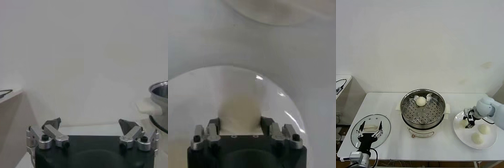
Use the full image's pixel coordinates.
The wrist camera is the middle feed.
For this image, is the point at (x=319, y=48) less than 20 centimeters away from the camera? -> nope
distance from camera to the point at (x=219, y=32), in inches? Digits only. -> 10.2
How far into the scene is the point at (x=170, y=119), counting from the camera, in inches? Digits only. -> 8.7
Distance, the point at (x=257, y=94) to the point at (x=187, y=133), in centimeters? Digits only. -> 13.2
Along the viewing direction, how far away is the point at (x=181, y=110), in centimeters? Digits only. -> 22.7
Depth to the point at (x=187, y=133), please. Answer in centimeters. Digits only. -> 23.2
